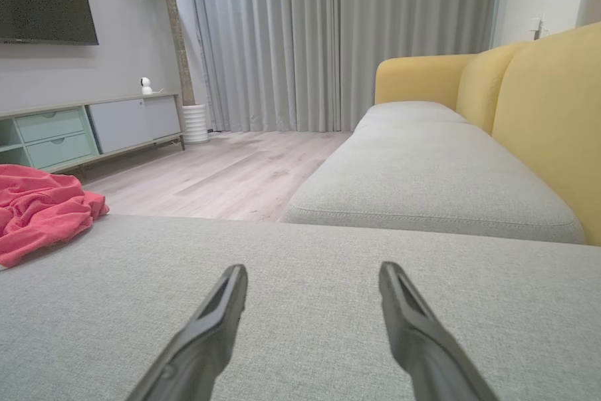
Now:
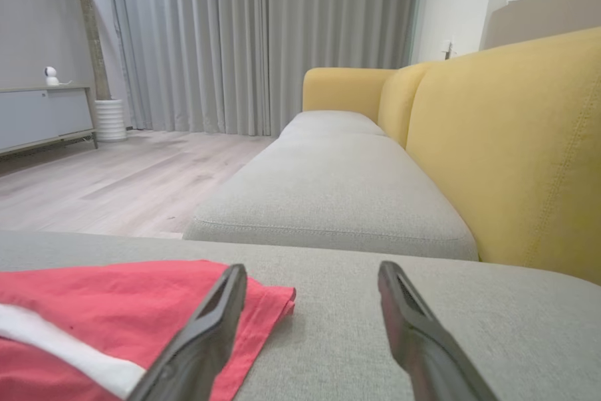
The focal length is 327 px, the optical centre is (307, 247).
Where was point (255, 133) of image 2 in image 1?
[326, 129]
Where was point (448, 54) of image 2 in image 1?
[538, 33]
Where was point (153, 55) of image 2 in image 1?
[231, 60]
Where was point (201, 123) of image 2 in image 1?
[274, 122]
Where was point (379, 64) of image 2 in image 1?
[456, 50]
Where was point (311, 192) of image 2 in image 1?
[402, 179]
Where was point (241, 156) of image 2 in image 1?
[314, 152]
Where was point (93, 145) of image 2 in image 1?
[180, 147]
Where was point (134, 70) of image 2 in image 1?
[214, 76]
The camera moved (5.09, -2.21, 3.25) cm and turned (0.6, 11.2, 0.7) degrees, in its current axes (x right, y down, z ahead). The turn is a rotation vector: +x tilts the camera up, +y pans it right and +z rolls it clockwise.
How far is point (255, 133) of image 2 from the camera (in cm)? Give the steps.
In image 1: (326, 129)
Lens distortion: small
Corrected for the turn = (326, 129) rotated by (-0.6, -11.2, -0.7) degrees = (260, 132)
Parallax in x = 260 - 255 = 5 px, too small to triangulate
Depth ≈ 365.3 cm
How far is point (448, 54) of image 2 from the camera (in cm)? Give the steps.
In image 1: (538, 33)
Lens distortion: too large to triangulate
Depth ≈ 196.7 cm
